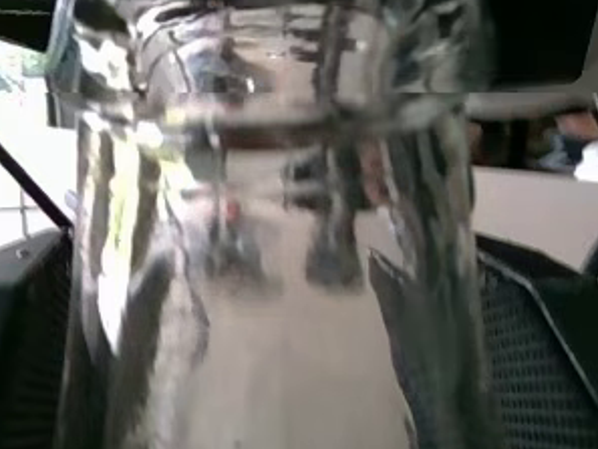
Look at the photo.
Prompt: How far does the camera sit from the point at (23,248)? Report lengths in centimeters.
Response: 7.8

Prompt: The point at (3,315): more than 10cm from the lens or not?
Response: No.

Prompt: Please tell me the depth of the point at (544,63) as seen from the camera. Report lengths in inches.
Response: 5.9

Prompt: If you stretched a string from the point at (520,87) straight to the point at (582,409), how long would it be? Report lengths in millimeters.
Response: 98

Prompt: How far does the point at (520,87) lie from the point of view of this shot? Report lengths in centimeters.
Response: 15.5

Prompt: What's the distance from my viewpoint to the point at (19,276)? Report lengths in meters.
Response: 0.071

